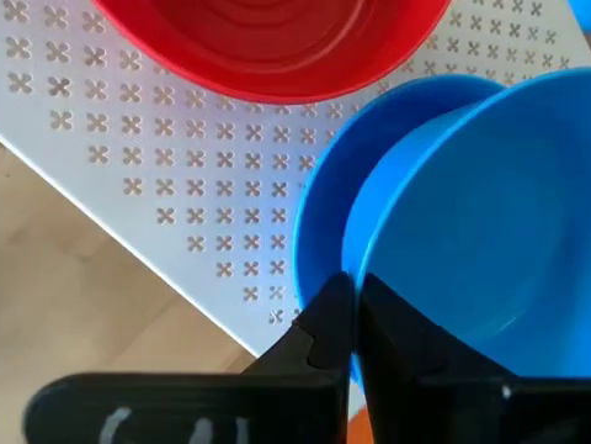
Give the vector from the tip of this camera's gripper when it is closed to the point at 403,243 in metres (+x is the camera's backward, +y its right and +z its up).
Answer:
(-0.023, 0.019, 0.013)

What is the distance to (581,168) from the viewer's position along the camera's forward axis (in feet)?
0.434

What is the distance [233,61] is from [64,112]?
0.061 meters

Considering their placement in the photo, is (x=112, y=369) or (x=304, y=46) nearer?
(x=304, y=46)

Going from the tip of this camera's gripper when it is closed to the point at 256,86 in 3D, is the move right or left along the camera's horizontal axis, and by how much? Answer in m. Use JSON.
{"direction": "left", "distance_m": 0.029}

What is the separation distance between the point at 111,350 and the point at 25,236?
105 mm

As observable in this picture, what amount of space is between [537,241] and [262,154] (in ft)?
0.374

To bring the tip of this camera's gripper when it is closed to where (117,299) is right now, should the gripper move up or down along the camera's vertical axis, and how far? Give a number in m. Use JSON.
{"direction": "down", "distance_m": 0.039}

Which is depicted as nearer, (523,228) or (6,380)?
(523,228)

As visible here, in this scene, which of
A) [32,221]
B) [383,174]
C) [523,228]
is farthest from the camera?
[32,221]

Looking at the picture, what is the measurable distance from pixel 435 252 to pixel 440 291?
0.054 ft

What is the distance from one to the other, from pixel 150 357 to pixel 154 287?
5.8 centimetres

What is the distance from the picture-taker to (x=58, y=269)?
0.979 feet

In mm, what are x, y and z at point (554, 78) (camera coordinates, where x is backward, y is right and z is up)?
(-100, 69, 38)

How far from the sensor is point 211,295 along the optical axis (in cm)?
16.8

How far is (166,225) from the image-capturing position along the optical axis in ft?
0.512

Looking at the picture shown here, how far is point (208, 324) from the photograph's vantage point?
334 millimetres

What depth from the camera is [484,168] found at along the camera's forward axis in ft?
0.426

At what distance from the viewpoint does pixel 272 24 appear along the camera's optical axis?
15.9 cm

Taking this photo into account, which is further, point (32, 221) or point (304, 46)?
point (32, 221)

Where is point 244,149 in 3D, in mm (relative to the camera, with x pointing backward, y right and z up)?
(-163, -20, 29)

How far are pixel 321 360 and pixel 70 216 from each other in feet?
0.942

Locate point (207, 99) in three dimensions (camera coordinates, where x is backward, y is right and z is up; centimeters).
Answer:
(-15.4, -3.3, 4.6)

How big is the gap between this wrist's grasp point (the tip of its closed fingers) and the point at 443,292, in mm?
53

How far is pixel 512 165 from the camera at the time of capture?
132 millimetres

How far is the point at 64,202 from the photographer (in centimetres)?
29.3

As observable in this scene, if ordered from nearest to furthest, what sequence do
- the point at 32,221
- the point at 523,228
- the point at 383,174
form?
the point at 383,174, the point at 523,228, the point at 32,221
